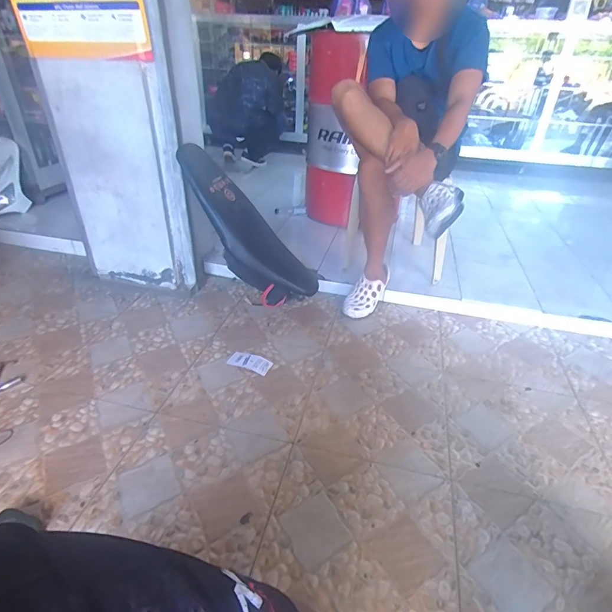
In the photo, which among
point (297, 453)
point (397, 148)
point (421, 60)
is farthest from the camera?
point (421, 60)

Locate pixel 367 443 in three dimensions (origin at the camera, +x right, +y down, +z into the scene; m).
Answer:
(0.165, 0.371, 1.048)

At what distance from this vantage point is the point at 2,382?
115.2cm

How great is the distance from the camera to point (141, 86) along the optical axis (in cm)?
122.8

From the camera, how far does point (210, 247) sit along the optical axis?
68.63 inches

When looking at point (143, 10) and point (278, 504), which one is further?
point (143, 10)

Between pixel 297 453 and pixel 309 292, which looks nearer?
pixel 297 453

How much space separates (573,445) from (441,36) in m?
1.375

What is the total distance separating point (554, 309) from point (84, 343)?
184.7 centimetres

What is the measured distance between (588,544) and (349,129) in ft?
4.161

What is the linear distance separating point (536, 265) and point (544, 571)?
1.482 meters

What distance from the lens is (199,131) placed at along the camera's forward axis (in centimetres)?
149.4

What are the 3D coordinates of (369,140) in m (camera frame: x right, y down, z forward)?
(0.204, -0.535, 1.261)

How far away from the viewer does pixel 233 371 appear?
127.1 centimetres

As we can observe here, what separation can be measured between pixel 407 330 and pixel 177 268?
37.84 inches

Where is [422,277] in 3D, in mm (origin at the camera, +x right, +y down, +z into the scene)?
(621, -151, 2079)

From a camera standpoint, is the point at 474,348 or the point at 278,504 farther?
the point at 474,348

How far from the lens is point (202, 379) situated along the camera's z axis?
4.070ft

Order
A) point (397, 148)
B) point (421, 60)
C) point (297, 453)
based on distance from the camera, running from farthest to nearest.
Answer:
point (421, 60)
point (397, 148)
point (297, 453)

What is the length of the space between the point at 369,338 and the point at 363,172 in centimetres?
58.9

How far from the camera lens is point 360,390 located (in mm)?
1219

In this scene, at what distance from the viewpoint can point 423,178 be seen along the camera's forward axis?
1.205m

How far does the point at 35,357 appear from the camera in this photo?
1280 mm
